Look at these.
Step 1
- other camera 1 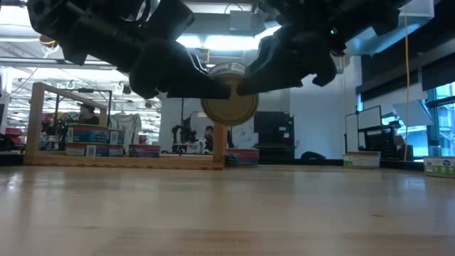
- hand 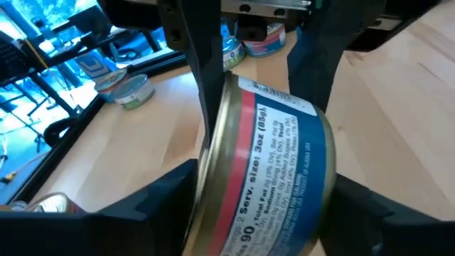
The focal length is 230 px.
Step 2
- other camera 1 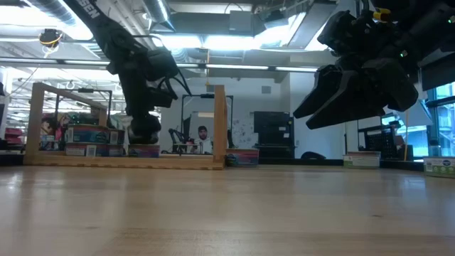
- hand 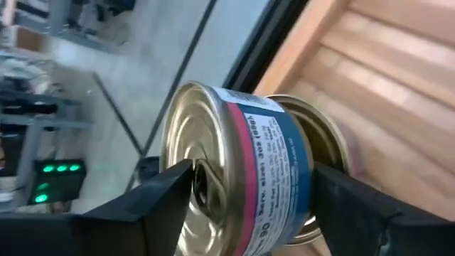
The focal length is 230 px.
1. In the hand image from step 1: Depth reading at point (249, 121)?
0.076 m
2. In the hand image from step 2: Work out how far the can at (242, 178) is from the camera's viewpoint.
0.081 m
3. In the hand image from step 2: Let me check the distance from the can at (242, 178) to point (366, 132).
0.101 m
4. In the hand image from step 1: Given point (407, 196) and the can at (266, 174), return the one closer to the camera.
the can at (266, 174)
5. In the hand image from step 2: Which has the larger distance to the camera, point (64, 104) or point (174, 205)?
point (64, 104)
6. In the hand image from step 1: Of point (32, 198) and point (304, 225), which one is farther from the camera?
point (32, 198)
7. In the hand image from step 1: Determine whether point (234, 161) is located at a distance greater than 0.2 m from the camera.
no
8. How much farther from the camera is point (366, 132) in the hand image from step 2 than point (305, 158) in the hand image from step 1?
0.064 m
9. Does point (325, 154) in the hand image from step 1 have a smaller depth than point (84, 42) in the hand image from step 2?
yes
